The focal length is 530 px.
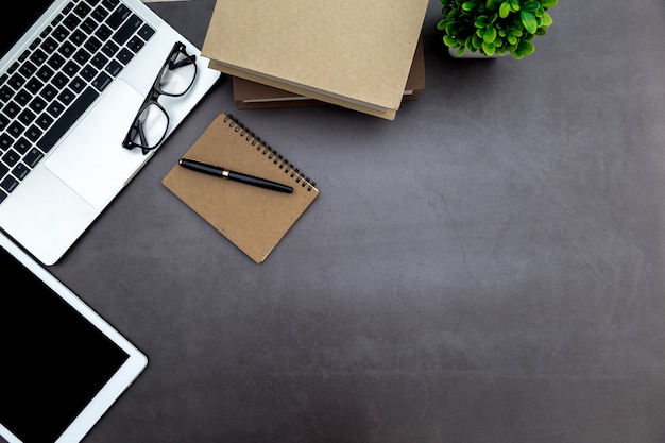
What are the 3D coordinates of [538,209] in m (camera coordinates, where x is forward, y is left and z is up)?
(0.86, -0.33, 0.02)

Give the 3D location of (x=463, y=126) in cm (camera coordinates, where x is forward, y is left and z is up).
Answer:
(86, -22, 16)

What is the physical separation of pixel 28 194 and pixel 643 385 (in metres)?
1.01

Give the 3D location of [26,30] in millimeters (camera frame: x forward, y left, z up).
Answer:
(781, 455, 284)

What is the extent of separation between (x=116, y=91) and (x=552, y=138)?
0.71 m

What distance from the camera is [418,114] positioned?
86cm

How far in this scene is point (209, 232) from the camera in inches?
33.4

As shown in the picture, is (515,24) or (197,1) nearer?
(515,24)

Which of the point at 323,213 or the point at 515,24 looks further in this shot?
the point at 323,213

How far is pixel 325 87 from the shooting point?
762mm

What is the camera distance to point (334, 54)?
0.76 m

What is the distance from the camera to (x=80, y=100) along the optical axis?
824 millimetres

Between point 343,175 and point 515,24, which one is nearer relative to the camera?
point 515,24

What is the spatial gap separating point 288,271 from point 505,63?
0.49 meters

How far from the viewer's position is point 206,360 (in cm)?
84

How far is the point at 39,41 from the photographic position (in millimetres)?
816

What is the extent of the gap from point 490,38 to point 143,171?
22.0 inches

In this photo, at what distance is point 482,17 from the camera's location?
0.71 meters

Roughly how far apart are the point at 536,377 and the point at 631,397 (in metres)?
0.16

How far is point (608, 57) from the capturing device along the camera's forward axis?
2.86 feet

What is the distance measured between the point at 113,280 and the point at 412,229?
1.60ft
